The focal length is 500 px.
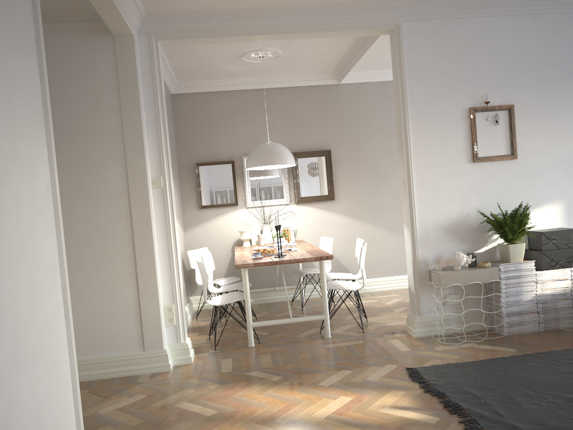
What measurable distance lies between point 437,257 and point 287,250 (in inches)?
57.5

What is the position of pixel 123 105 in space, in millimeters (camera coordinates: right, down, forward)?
(-1251, -899, 3805)

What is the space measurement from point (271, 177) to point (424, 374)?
3456 millimetres

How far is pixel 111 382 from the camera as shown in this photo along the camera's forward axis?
147 inches

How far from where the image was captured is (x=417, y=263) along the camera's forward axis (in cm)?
423

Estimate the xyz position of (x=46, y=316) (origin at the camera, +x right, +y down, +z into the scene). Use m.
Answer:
(-0.80, 0.31, 1.65)

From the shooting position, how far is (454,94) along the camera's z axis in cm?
422

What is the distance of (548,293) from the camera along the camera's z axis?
4.10 m

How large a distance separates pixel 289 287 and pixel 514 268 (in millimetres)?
2785

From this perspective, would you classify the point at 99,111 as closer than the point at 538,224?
Yes

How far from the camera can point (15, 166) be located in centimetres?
152

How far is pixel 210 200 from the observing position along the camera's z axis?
614 centimetres

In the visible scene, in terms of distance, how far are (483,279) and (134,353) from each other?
9.28 ft

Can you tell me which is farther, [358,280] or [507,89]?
[358,280]

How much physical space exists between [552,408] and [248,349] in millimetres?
2383

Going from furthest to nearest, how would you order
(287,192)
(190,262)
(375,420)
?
(287,192) > (190,262) > (375,420)

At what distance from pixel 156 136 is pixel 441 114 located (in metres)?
2.38

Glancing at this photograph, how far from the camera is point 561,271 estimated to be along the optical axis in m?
4.10

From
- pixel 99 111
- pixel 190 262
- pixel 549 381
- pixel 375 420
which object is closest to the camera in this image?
pixel 375 420

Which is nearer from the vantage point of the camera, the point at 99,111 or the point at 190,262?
the point at 99,111

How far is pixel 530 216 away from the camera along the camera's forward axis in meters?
4.10

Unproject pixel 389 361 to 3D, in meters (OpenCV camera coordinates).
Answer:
(0.76, 1.03, 3.67)

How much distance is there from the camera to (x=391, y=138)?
6356 mm
